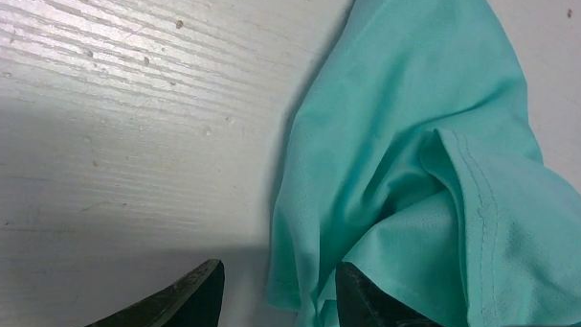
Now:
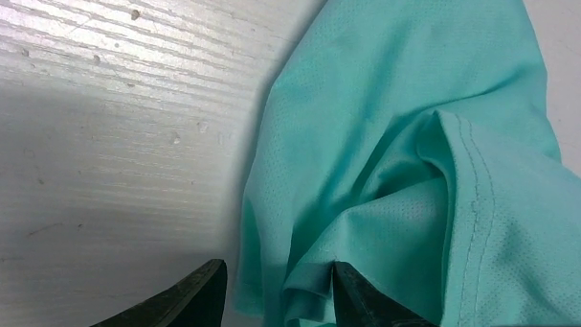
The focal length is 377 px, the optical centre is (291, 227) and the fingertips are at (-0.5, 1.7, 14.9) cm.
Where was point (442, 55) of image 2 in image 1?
[436, 77]
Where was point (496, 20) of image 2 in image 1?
[480, 45]
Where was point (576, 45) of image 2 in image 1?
[551, 60]
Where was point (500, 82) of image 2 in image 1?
[486, 97]
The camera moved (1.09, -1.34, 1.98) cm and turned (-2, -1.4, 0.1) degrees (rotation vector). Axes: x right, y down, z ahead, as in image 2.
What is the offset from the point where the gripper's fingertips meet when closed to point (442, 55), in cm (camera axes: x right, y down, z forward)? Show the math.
Same point in image 1: (436, 77)
Lens distortion: small
With the camera's turn undone = (436, 77) rotated by (2, 1.4, -0.1) degrees = (449, 60)
Shift in x = 449 - 442 = 7 px, too small to triangulate
Depth by eye ≈ 17.7 cm
Right of the camera ≈ 7.2 cm
Down from the camera ≈ -8.2 cm
From the fingertips = (right, down, depth) - fingertips = (7.2, -8.2, 17.7) - (-0.5, 1.7, 14.9) = (7.7, -9.9, 2.8) cm
Between the fingers? no
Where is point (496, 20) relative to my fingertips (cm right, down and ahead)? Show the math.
Same point in image 1: (480, 45)
Lens distortion: small
With the camera's turn undone = (480, 45) rotated by (2, 1.4, -0.1) degrees = (495, 26)
Shift in y = 26 - 20 = 6 px, too small to triangulate
Depth by eye ≈ 18.3 cm
Right of the camera ≈ 10.1 cm
Down from the camera ≈ -10.2 cm
From the fingertips = (right, down, depth) - fingertips = (10.1, -10.2, 18.3) - (-0.5, 1.7, 14.9) = (10.6, -11.9, 3.4) cm
Between the fingers? no
